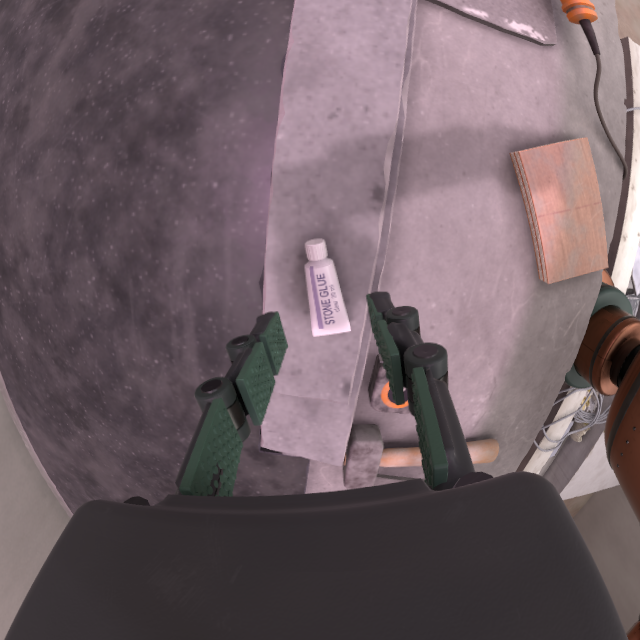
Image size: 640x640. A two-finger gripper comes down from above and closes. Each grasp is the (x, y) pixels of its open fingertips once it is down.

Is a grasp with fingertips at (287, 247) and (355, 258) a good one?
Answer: Yes

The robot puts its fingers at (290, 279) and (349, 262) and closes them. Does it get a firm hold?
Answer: Yes

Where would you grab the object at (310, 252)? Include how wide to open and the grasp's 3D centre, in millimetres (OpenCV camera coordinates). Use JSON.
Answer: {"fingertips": [[295, 287], [353, 283]], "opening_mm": 53, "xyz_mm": [4, -31, 288]}

